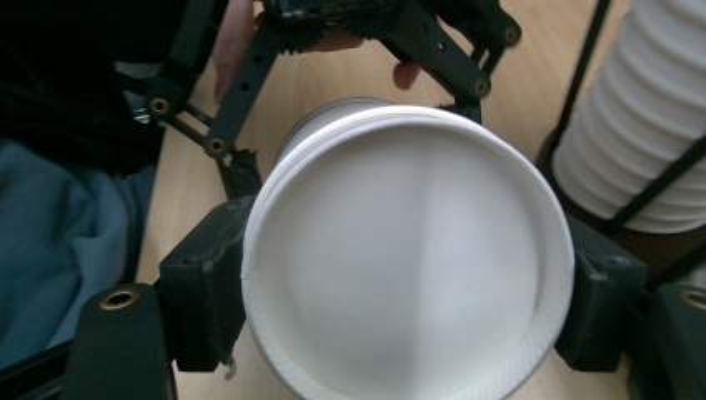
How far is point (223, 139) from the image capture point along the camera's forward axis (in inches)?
4.93

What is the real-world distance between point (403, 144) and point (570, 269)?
1.64 inches

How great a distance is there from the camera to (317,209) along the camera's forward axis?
7.2 centimetres

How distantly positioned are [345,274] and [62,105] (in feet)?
0.927

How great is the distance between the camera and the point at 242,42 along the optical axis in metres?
0.133

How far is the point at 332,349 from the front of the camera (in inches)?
3.01

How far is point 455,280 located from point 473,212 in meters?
0.015

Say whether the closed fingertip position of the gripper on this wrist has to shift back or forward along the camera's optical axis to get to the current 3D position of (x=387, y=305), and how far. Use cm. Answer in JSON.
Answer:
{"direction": "back", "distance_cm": 3.7}

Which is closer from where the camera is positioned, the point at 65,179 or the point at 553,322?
the point at 553,322

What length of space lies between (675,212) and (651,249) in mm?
26

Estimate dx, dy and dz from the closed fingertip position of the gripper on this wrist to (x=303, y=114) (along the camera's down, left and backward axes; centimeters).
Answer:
(-7.8, 4.9, -19.0)

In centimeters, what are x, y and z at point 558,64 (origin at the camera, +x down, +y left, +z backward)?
(-11.3, -17.2, -30.0)

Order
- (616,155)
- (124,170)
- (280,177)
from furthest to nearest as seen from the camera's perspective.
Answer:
(124,170) → (616,155) → (280,177)

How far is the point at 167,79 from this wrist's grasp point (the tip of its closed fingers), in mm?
85

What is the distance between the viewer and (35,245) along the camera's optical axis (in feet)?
0.713

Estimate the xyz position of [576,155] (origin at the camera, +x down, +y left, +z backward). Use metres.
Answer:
(-0.025, -0.127, -0.204)

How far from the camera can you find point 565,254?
2.82 inches

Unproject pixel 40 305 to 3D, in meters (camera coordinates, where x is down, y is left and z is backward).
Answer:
(0.062, 0.181, -0.209)

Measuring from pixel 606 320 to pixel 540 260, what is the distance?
16 millimetres

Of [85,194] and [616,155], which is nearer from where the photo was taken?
[616,155]

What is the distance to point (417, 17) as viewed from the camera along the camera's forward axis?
0.408 feet

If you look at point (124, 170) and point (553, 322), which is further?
point (124, 170)

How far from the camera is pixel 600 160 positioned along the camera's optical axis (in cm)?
18.8

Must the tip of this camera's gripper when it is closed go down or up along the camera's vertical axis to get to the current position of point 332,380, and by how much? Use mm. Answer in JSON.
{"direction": "down", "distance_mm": 32}

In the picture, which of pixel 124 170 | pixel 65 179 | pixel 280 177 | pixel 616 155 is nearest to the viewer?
pixel 280 177

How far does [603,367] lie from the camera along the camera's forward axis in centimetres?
7.3

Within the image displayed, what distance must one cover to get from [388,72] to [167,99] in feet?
0.761
